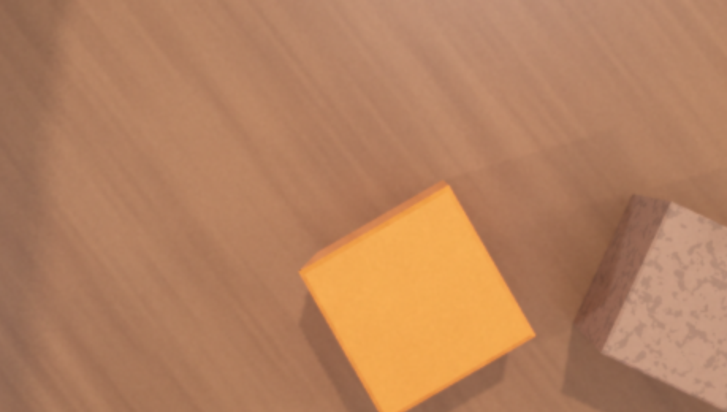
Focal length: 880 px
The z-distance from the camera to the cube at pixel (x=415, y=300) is 10 in.
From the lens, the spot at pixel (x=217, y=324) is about 12 in away.
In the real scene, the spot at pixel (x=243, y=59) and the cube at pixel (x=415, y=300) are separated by 4 in, point to point.
